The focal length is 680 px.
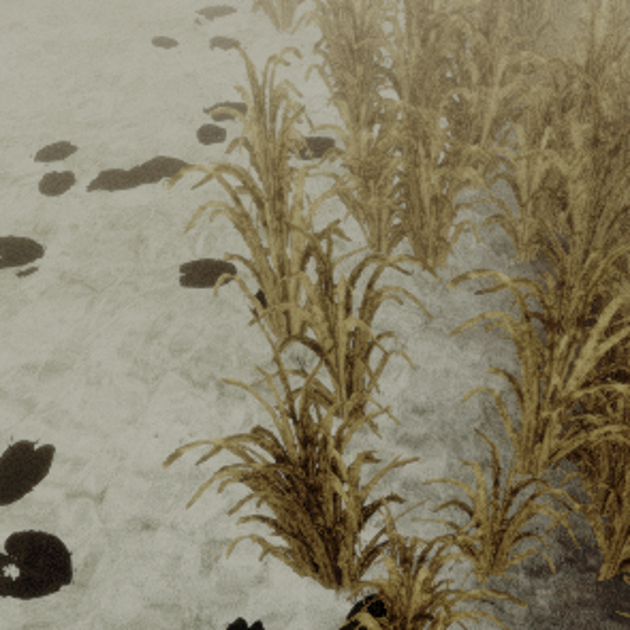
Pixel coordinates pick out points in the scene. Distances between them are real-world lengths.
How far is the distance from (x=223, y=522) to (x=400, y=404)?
4.75ft

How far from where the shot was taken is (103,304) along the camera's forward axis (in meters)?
5.96

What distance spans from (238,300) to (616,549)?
3.43 meters

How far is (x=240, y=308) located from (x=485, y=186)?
2.28 meters

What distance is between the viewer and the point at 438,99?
6.08 meters

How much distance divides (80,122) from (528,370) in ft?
20.6

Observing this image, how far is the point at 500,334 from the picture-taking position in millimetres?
5392

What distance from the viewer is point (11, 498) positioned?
432 cm

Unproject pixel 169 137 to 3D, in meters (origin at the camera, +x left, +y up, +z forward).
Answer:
(1.65, 2.06, 7.73)

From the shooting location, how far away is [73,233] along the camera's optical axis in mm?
6581

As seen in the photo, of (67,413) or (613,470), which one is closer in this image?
(613,470)

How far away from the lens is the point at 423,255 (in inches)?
229

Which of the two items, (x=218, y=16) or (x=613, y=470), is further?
(x=218, y=16)

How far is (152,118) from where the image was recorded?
315 inches

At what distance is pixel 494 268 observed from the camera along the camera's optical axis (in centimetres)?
594

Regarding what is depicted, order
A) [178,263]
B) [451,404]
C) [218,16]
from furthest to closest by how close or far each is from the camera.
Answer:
[218,16], [178,263], [451,404]

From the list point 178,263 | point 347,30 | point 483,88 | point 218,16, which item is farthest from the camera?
point 218,16

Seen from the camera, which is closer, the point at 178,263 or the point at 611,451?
the point at 611,451

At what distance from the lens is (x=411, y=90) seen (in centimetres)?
624

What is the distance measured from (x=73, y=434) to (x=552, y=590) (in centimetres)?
332

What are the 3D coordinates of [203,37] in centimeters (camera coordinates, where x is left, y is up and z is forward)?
(159, 401, 950)

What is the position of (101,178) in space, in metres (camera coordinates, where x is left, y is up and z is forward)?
(2.06, 1.35, 6.62)

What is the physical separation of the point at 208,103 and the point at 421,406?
5.07 m
